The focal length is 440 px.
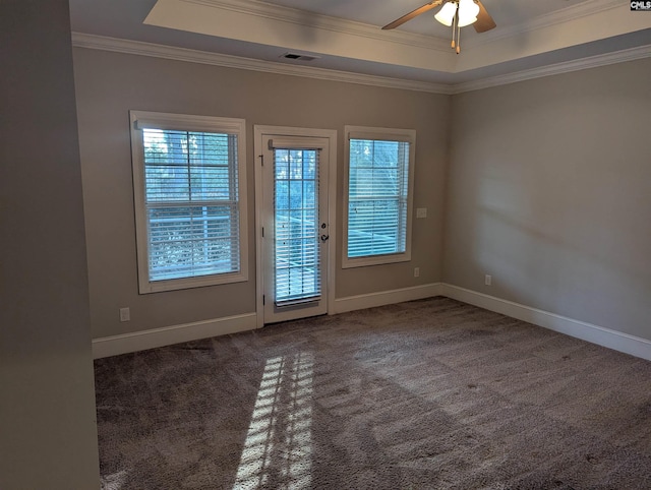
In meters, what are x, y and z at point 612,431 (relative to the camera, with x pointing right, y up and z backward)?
(1.84, -1.20, -2.83)

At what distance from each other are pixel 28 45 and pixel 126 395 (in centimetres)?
269

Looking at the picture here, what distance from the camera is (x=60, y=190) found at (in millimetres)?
1230

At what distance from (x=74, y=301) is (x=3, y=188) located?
14.0 inches

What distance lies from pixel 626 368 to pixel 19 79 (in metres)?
4.46

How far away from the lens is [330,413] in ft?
9.89

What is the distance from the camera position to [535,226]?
4738mm

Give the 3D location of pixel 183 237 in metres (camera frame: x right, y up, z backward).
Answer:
(-1.31, 0.07, -4.08)

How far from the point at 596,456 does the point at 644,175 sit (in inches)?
99.1

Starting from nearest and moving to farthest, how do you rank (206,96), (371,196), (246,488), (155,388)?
(246,488)
(155,388)
(206,96)
(371,196)

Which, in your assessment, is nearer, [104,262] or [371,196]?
[104,262]

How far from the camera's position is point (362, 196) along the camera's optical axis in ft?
16.8

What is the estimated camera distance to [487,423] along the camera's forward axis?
2906mm

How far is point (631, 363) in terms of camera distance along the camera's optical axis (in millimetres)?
3830

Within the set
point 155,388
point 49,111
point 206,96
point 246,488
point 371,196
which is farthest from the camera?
point 371,196

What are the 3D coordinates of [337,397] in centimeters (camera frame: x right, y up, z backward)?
(9, -112, -322)

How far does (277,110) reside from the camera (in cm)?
442

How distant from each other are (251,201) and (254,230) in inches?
11.3

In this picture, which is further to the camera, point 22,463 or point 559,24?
point 559,24

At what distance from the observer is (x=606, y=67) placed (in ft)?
13.1

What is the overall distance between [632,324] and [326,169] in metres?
3.26

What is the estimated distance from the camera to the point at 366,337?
14.6 feet

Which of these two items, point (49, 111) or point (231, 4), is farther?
point (231, 4)
